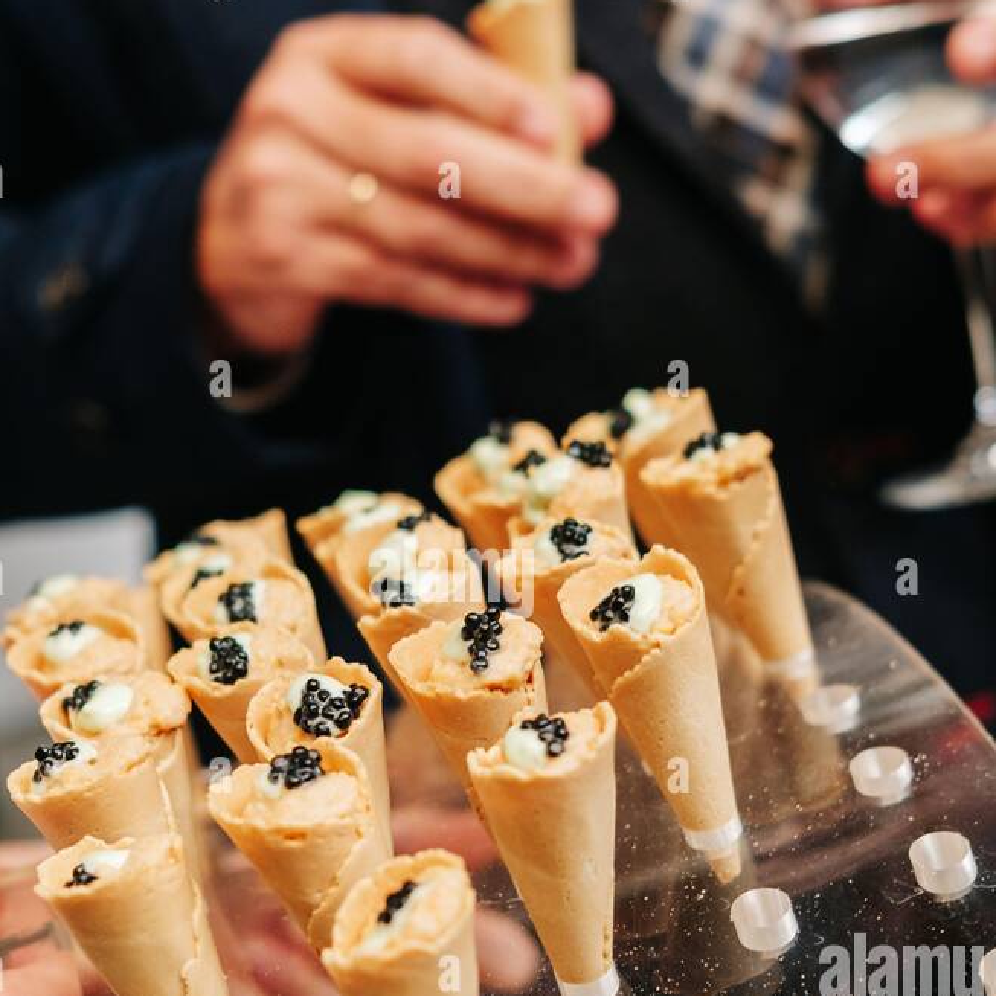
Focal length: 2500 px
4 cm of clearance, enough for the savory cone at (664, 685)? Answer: Yes.
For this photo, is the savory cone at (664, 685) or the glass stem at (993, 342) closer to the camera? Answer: The savory cone.
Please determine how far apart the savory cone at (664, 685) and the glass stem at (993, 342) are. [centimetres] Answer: 23.7 cm.
